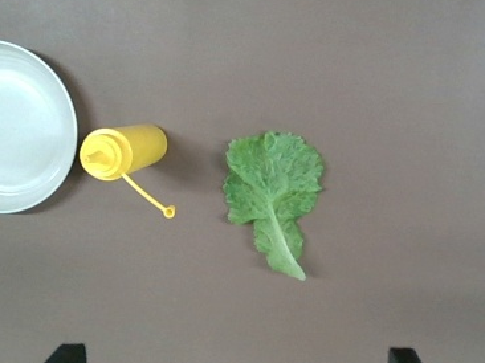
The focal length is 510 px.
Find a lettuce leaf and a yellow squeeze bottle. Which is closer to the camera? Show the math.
Lettuce leaf: pixel (270, 187), depth ~ 58.7 cm
Yellow squeeze bottle: pixel (115, 151), depth ~ 46.6 cm
Compare the depths: 46.6 < 58.7
Answer: yellow squeeze bottle
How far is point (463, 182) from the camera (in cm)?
59.8
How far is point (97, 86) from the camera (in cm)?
59.7
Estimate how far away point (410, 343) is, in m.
0.631
